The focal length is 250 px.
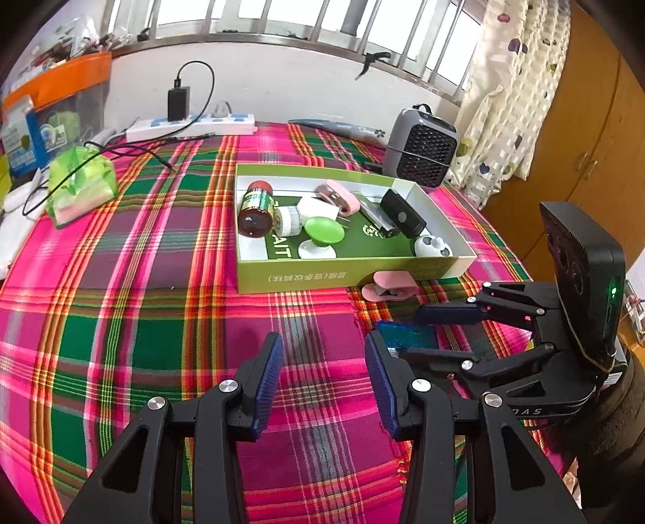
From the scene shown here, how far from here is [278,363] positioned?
0.348 feet

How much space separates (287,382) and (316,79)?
26.98 inches

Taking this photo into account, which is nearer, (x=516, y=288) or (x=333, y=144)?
(x=516, y=288)

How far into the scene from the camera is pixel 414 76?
551 millimetres

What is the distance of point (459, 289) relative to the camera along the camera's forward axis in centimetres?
24.2

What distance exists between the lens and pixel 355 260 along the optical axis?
179 mm

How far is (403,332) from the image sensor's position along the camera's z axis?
17.8cm

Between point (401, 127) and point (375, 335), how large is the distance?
1.065ft

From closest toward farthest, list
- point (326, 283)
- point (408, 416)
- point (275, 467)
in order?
point (408, 416)
point (275, 467)
point (326, 283)

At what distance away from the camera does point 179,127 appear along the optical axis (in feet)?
1.09

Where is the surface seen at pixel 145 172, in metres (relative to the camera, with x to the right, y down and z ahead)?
(-0.236, -0.137, 0.252)

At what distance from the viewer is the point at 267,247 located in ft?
0.69

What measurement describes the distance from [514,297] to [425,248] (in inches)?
4.35

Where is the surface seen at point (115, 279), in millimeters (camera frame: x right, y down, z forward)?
(-168, 4, 151)

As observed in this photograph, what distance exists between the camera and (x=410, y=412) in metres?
0.07

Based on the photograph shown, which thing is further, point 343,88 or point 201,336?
point 343,88

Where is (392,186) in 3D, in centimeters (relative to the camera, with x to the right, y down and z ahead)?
(9.6, -11.8, 31.3)

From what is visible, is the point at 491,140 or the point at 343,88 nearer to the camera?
the point at 343,88

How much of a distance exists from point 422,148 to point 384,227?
0.17m

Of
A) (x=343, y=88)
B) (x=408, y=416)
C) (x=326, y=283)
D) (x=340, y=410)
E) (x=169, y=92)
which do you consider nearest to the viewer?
(x=408, y=416)

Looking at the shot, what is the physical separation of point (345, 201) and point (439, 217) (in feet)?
0.41

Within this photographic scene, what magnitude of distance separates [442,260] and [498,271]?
16.4cm

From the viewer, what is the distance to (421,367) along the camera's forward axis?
0.495 feet
